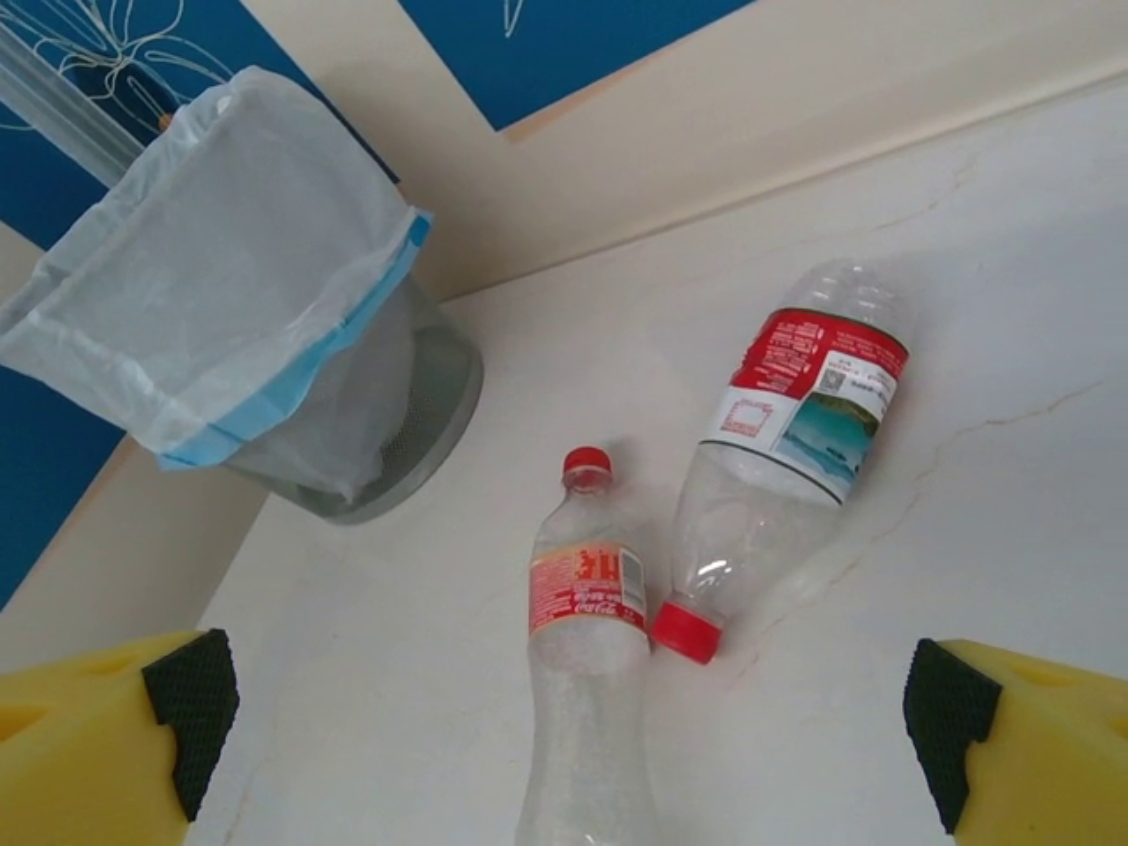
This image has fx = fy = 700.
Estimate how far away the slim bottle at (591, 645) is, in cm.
33.8
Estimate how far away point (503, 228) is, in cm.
67.7
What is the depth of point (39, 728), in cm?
6.6
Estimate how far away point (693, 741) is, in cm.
32.2
